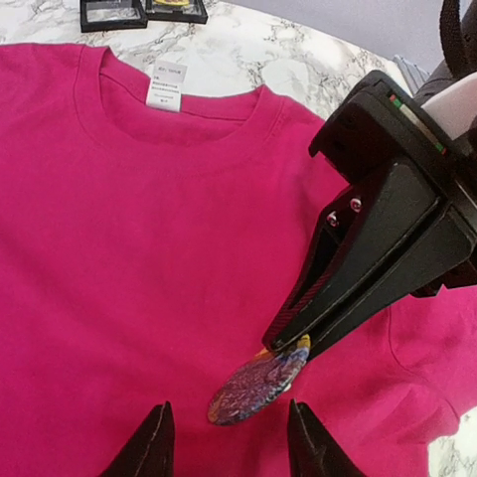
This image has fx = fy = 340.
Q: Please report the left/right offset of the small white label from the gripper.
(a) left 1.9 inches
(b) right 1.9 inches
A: a
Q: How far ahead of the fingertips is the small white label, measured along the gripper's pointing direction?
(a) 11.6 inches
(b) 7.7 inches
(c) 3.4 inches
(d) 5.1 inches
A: b
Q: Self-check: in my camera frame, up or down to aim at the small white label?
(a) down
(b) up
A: b
